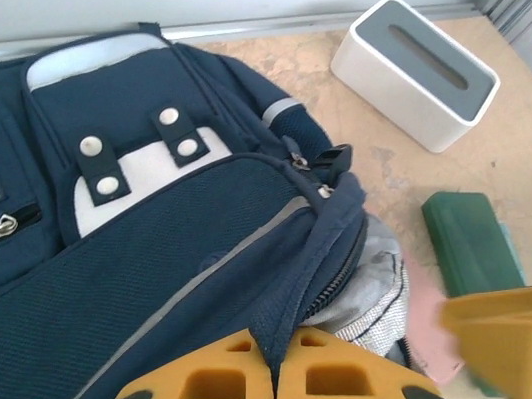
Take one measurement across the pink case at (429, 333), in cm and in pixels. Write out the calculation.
Real size ≈ 12.4 cm
Edge pixels: (408, 253), (444, 384)
Apparent size = √((444 - 408)² + (384 - 253)²) = 136 px
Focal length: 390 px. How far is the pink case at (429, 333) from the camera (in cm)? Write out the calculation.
Depth = focal length × real size / apparent size = 390 × 12.4 / 136 = 35.6 cm
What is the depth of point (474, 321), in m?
0.165
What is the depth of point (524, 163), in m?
0.517
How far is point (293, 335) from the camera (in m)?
0.082
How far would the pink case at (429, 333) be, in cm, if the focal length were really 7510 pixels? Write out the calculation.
Depth = focal length × real size / apparent size = 7510 × 12.4 / 136 = 684.7 cm
